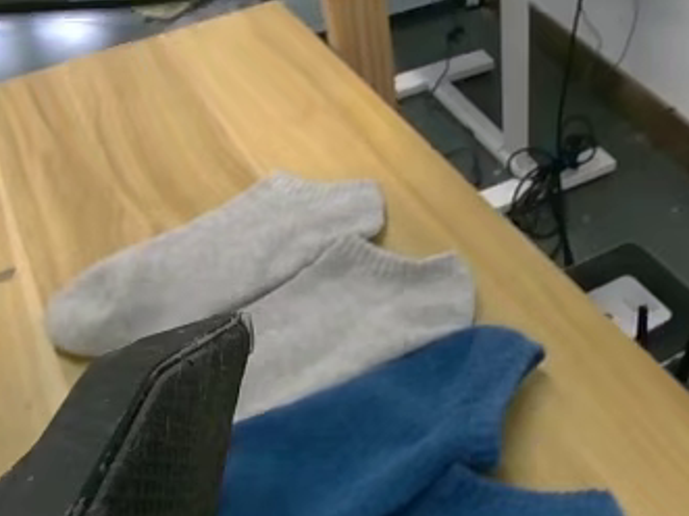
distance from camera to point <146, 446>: 76 mm.
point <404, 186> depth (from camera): 506 mm.
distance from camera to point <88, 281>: 479 mm.
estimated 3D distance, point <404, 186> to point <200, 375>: 422 mm.
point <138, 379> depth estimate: 82 mm.
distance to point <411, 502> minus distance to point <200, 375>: 241 mm.
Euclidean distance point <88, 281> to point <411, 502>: 240 mm.
